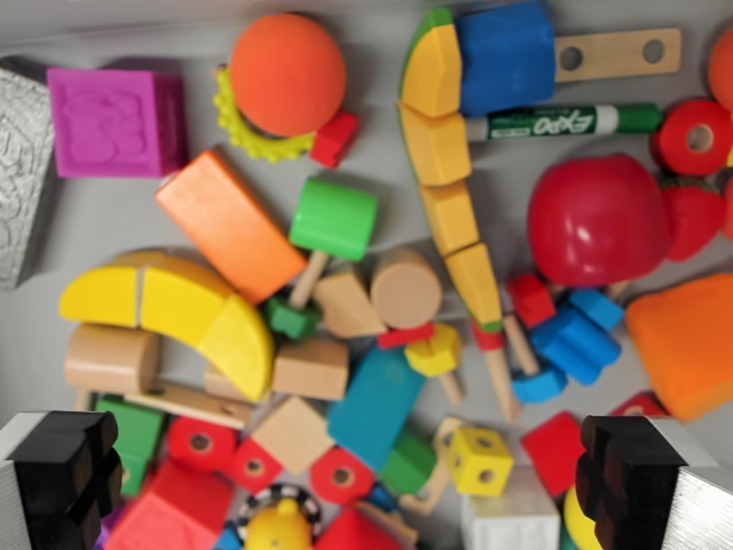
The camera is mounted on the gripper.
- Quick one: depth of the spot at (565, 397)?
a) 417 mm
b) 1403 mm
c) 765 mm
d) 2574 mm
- a
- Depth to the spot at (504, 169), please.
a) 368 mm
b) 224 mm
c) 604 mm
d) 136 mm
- a
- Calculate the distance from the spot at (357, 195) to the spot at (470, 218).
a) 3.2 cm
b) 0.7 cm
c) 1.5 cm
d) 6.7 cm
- d
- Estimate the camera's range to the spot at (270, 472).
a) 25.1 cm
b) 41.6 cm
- b
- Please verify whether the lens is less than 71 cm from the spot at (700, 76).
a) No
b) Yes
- b
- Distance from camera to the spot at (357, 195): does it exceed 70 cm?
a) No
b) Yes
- a
